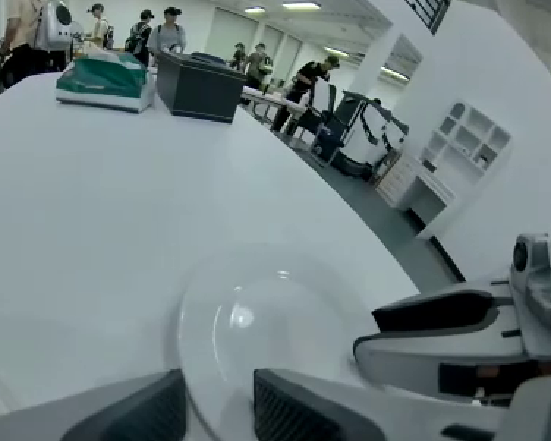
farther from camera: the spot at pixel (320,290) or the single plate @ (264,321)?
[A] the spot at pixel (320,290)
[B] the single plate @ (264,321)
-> A
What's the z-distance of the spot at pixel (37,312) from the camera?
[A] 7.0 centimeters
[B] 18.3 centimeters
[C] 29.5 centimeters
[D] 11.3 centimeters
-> A
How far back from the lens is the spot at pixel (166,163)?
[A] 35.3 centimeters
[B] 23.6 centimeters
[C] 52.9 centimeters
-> B
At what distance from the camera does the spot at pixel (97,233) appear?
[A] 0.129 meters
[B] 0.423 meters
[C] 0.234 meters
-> A
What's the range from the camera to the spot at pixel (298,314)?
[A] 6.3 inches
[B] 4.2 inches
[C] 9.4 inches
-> A
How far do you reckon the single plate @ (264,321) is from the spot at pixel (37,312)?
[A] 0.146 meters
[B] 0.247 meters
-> A
